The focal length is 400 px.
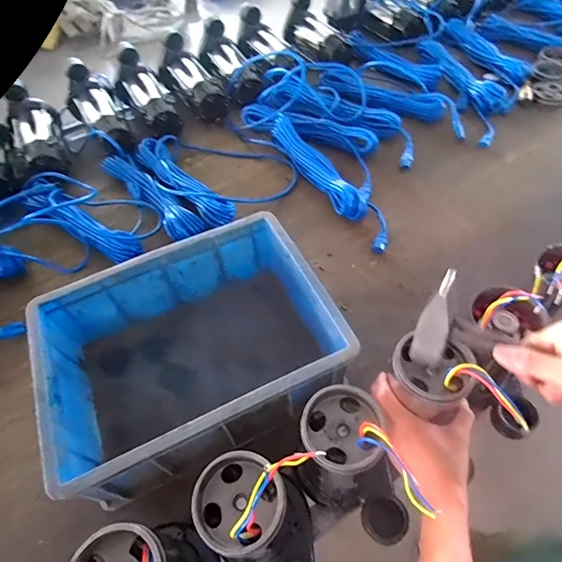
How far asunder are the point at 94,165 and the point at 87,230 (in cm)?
31.1

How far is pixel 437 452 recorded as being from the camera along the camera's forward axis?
454 mm

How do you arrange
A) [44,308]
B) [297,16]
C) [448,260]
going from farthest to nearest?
[297,16], [448,260], [44,308]

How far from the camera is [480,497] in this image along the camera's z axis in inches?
47.36

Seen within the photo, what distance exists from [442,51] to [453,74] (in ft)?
0.485

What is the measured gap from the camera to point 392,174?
926 mm

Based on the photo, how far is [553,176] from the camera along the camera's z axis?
0.929 meters

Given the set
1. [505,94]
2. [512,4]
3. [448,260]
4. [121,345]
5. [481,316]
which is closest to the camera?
[481,316]

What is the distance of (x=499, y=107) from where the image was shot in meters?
1.040

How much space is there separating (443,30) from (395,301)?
100.2 centimetres

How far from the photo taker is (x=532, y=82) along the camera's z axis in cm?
108.7

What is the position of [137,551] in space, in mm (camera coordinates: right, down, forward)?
(-141, 265, 393)

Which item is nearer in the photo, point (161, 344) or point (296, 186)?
point (161, 344)

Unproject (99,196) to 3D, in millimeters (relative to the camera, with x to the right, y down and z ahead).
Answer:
(-421, -197, 930)

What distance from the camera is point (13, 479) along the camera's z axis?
59.7 cm

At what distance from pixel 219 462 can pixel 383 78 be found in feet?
3.704

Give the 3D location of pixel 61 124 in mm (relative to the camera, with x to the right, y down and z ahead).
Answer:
(-604, -431, 1100)

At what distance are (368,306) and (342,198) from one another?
0.247 meters

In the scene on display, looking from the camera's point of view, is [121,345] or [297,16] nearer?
[121,345]

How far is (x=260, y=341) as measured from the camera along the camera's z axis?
659 mm

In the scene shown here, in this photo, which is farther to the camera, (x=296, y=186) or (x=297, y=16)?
(x=297, y=16)

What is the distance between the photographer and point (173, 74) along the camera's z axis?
1.129 meters

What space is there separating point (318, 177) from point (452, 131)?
37.2 centimetres
